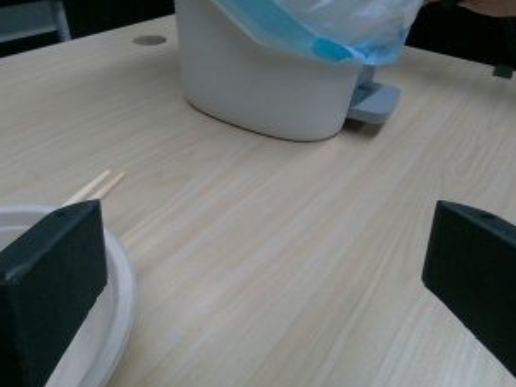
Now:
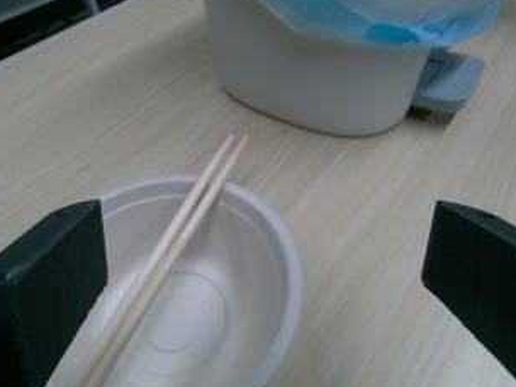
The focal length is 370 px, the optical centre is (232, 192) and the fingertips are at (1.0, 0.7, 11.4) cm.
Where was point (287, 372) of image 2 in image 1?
out of view
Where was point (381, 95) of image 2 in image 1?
[322, 105]
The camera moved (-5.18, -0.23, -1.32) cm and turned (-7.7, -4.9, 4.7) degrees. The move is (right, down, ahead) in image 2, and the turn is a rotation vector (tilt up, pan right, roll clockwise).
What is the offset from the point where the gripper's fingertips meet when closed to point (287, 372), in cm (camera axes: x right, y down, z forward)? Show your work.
In image 1: out of view, so can't triangulate
Estimated depth: about 17.6 cm
Right of the camera = (x - centre x) * depth / focal length = (287 - 232) * 17.6 / 370 = 2.6 cm
Down from the camera = (y - centre y) * depth / focal length = (372 - 192) * 17.6 / 370 = 8.6 cm
Offset = (right, down, depth) - fingertips = (2.6, 8.6, 17.6) - (1.0, 0.7, 11.4) = (1.6, 7.9, 6.2) cm
Between the fingers? no
